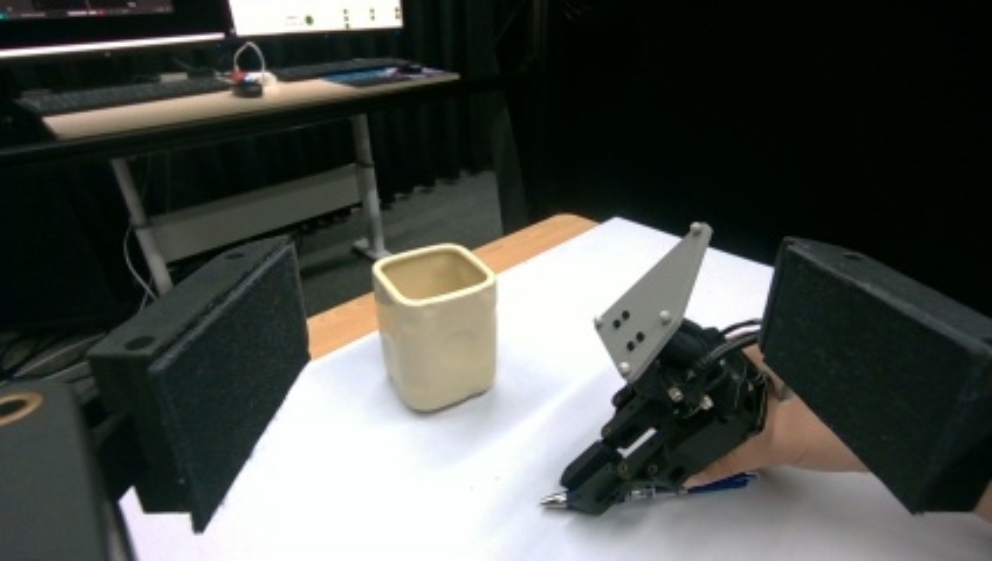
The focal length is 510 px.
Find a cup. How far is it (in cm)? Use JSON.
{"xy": [431, 281], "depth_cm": 43.7}
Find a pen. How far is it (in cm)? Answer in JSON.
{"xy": [555, 501], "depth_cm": 33.2}
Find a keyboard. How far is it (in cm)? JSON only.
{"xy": [85, 99], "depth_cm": 116.3}
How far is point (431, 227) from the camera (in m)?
2.278
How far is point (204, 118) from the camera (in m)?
1.020
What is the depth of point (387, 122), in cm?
232.3
